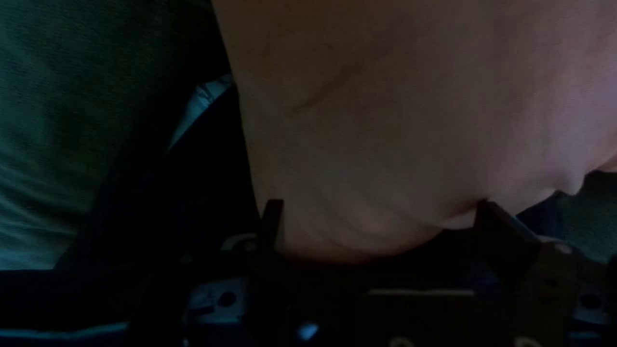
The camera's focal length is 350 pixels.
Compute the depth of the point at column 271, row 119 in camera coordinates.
The camera is 0.146 m from the point at column 271, row 119.
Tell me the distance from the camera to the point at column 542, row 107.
About 0.131 m from the camera.
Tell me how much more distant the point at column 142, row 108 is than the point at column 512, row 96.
About 0.171 m.
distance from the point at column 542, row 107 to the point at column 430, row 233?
It's about 0.078 m.
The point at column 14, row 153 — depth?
0.318 m from the camera.
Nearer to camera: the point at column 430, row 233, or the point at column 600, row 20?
The nearer one is the point at column 600, row 20.
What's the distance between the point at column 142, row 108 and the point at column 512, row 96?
It's about 0.275 m.
